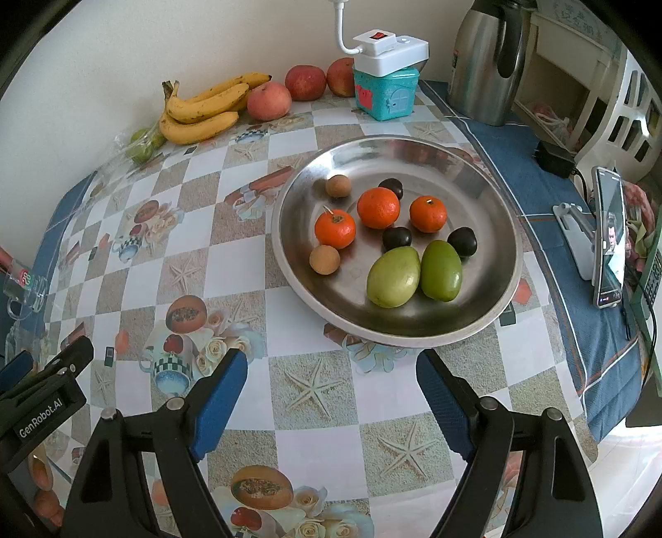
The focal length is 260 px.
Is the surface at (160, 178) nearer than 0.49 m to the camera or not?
yes

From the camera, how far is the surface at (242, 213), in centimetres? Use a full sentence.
In camera coordinates, the surface at (242, 213) has a depth of 26.9 cm.

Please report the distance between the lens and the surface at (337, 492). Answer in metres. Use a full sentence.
The surface at (337, 492) lies at roughly 0.149 m from the camera.

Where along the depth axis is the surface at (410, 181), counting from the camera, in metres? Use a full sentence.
The surface at (410, 181) has a depth from the camera of 0.265 m.

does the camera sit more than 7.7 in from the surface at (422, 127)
yes

